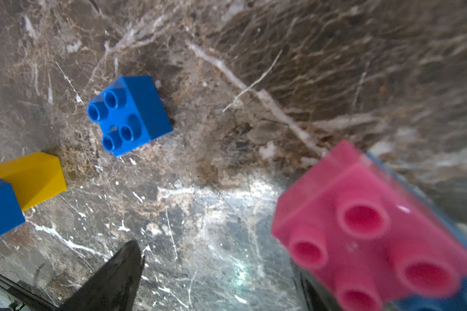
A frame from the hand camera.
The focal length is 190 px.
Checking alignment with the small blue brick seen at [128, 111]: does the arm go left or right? left
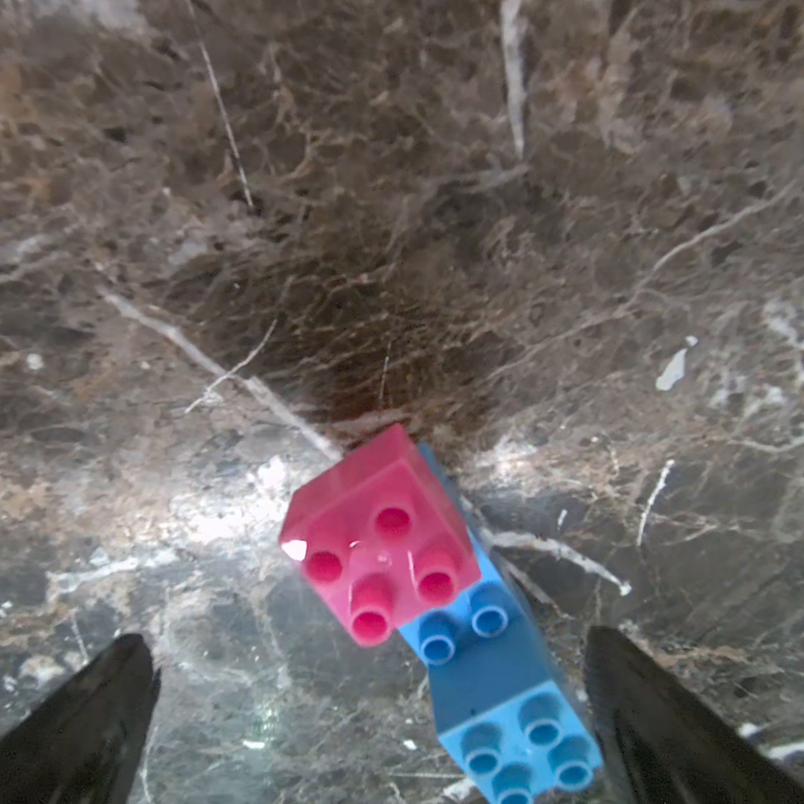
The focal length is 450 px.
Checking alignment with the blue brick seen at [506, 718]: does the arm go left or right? right
